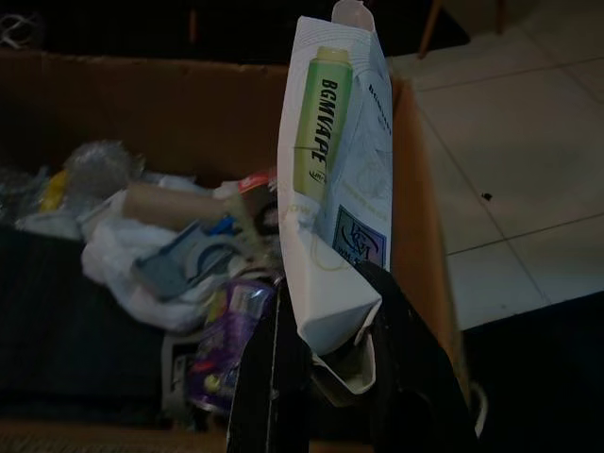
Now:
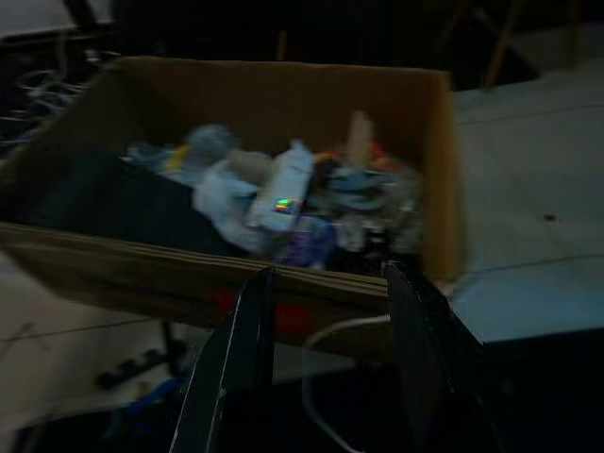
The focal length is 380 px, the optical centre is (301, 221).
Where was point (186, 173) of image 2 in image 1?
[71, 210]
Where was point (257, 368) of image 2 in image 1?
on the gripper
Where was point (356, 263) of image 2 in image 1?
hidden
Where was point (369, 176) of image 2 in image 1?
hidden
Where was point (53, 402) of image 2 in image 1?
out of view
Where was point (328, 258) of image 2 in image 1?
hidden
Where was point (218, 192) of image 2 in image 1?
[117, 247]
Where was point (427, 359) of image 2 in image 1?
on the gripper
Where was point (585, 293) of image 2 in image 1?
[523, 275]
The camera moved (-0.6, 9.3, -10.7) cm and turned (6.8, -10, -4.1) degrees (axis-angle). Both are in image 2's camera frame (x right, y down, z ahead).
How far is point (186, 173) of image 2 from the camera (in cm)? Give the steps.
Same point in image 1: (71, 210)
Lens distortion: small
Without the rotation = (71, 210) rotated by (-6.8, 10, 4.1) degrees = (153, 241)
Parallax in y = 241 - 173 = 68 px
Pixels from centre = 241 - 221 = 20 px
Depth = (focal length · move down - pixels from centre · move ahead) / parallax = (380 · 9.3 - 20 · (-10.7)) / 68 = (3534 - (-214)) / 68 = 3748 / 68 = 55.1 cm
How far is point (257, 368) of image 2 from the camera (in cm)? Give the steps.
Same point in image 1: it moves with the camera, so can't triangulate
Estimated depth ≈ 7.1 cm
